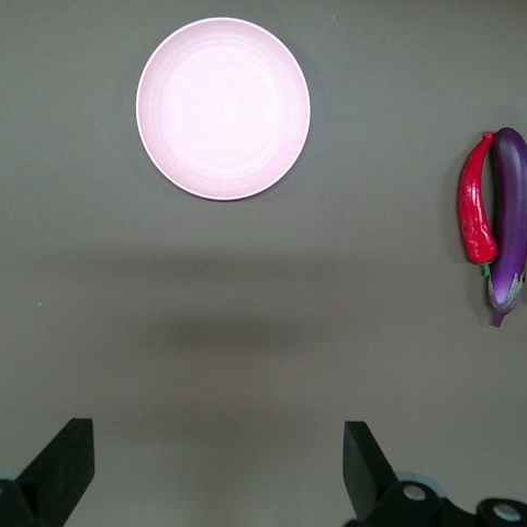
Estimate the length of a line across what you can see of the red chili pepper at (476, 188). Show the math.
Actual size ≈ 14.2 cm
Opposite edges: (475, 147), (478, 264)
Size in pixels = √((478 - 475)² + (264 - 147)²) = 117 px
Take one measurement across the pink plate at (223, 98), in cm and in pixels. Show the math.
Actual size ≈ 19.5 cm
Opposite edges: (136, 108), (309, 108)
Size in pixels = 309 - 136 = 173 px
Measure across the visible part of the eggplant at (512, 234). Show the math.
Actual size ≈ 22.1 cm
Opposite edges: (511, 311), (514, 130)
Size in pixels = √((514 - 511)² + (311 - 130)²) = 181 px
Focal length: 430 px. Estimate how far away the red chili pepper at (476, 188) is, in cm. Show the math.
Depth = focal length × actual size / size in pixels = 430 × 14.2 / 117 = 52.2 cm
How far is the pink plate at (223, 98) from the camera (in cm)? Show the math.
Depth = focal length × actual size / size in pixels = 430 × 19.5 / 173 = 48.5 cm
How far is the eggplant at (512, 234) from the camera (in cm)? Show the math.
Depth = focal length × actual size / size in pixels = 430 × 22.1 / 181 = 52.5 cm
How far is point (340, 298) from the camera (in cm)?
55.0
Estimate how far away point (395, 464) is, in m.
0.60
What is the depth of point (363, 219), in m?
0.53
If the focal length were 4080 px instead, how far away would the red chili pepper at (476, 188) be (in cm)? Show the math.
Depth = focal length × actual size / size in pixels = 4080 × 14.2 / 117 = 495.2 cm
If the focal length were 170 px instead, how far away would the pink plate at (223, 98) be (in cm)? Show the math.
Depth = focal length × actual size / size in pixels = 170 × 19.5 / 173 = 19.2 cm
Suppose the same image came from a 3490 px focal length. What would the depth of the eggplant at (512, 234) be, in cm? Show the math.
Depth = focal length × actual size / size in pixels = 3490 × 22.1 / 181 = 426.1 cm
